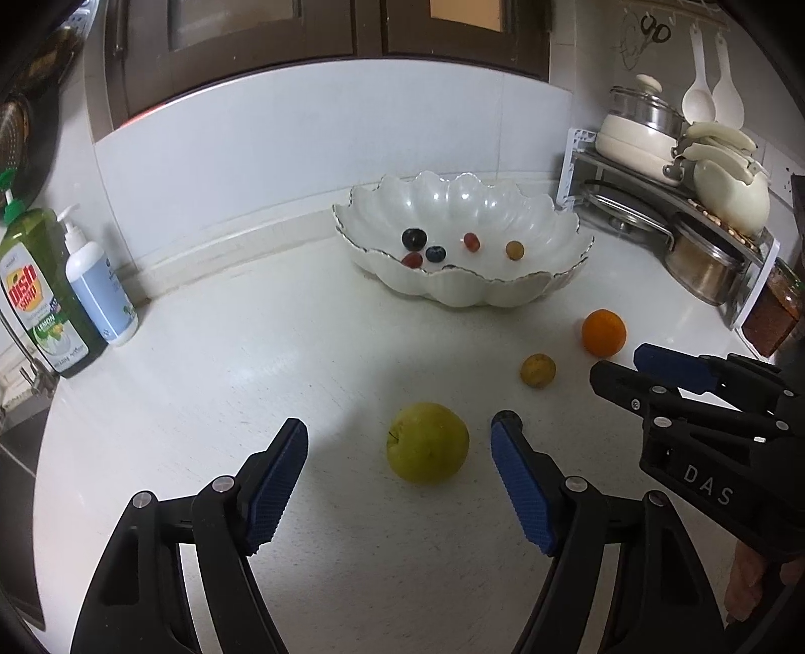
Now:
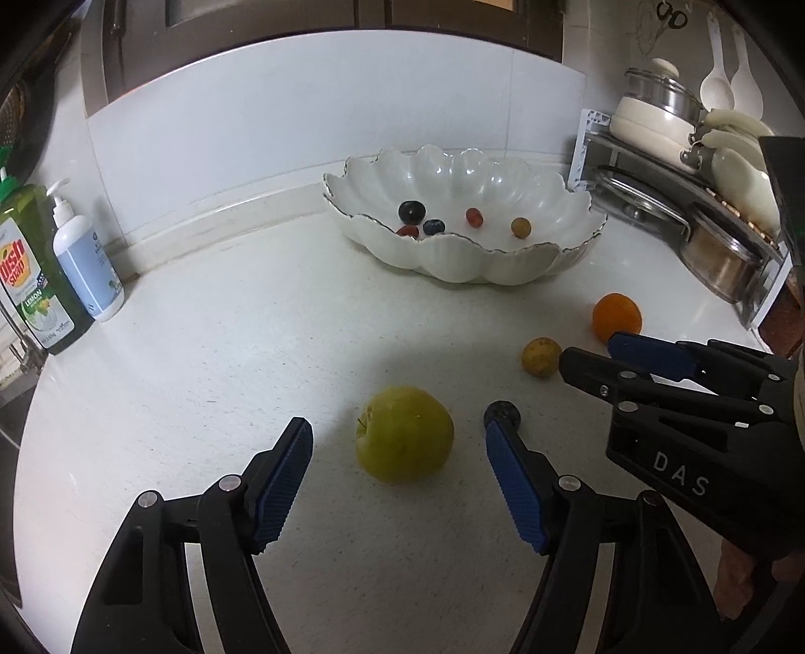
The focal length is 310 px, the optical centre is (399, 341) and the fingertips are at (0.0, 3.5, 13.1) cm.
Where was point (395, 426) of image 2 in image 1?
[422, 437]
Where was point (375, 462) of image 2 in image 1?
[406, 467]
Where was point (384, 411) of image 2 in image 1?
[411, 424]
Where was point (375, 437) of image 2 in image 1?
[406, 447]
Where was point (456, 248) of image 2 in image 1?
[461, 280]
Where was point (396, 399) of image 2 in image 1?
[420, 414]
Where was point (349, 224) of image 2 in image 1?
[362, 256]
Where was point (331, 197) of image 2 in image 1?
[342, 229]
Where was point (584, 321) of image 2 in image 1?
[574, 336]
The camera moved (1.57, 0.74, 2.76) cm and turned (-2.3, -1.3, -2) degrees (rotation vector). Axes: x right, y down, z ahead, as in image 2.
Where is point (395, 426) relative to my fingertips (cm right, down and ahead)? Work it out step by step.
In image 1: (422, 437)
Lens distortion: small
Corrected for the turn = (422, 437) rotated by (2.3, 1.3, 2) degrees = (426, 425)
Disparity in x = 426 - 395 = 31 px
Pixels from centre = 426 - 399 = 27 px
Depth = (focal length * move right - pixels from centre * move ahead) / disparity = (310 * 1.57 - 27 * 2.76) / 31 = (486.7 - 74.52) / 31 = 412.18 / 31 = 13.3 cm
Right of the camera ~ -0.2 cm
Down from the camera ~ 3.8 cm
Offset = (right, down, depth) - fingertips = (-0.2, 3.8, 13.3) - (0.0, 3.5, 13.1) = (-0.2, 0.3, 0.2) cm
Between the fingers? yes
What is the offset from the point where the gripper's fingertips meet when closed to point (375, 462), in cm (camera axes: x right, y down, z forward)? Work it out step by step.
In image 1: (406, 467)
Lens distortion: small
Corrected for the turn = (406, 467) rotated by (2.3, 1.3, 2) degrees = (409, 453)
Disparity in x = 409 - 375 = 34 px
Pixels from centre = 409 - 399 = 10 px
Depth = (focal length * move right - pixels from centre * move ahead) / disparity = (310 * 1.57 - 10 * 2.76) / 34 = (486.7 - 27.6) / 34 = 459.1 / 34 = 13.5 cm
Right of the camera ~ -1.1 cm
Down from the camera ~ 5.6 cm
Offset = (right, down, depth) - fingertips = (-1.1, 5.6, 13.5) - (0.0, 3.5, 13.1) = (-1.1, 2.1, 0.4) cm
Between the fingers? no
